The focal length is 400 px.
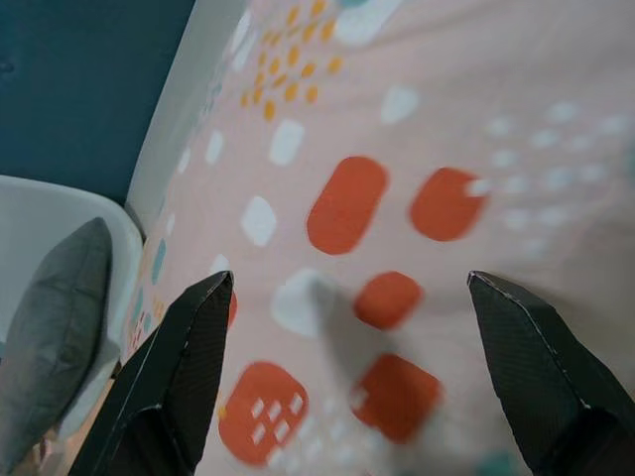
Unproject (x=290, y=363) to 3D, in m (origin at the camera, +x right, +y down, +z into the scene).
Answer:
(-0.010, 0.051, 0.157)

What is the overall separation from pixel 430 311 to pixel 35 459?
93.5 cm

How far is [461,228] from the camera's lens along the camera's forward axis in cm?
12.6

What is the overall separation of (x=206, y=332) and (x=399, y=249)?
0.07 metres

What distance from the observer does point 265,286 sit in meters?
0.17

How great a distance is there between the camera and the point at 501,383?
0.309 feet

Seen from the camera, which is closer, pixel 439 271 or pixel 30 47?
pixel 439 271

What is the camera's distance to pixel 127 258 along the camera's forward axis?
0.77 m

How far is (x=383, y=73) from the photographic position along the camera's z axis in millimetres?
147

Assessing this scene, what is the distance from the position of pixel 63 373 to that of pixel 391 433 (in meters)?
0.74

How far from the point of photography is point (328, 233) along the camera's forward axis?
15.6 centimetres

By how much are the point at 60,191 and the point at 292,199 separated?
92.8 centimetres

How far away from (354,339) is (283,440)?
0.162ft

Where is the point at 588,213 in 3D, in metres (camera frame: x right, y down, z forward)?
(0.073, -0.005, 0.106)

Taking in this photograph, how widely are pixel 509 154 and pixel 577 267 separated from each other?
3.7 centimetres

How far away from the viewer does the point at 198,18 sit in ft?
2.75

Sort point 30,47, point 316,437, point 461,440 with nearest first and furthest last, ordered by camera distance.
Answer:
point 461,440
point 316,437
point 30,47

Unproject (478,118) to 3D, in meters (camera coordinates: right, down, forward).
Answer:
(0.051, -0.036, 0.125)

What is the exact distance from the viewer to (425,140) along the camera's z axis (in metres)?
0.14

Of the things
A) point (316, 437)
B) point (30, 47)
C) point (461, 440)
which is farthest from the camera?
point (30, 47)

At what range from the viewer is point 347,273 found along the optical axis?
149 millimetres

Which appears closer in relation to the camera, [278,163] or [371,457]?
[371,457]

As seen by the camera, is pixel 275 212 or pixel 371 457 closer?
pixel 371 457
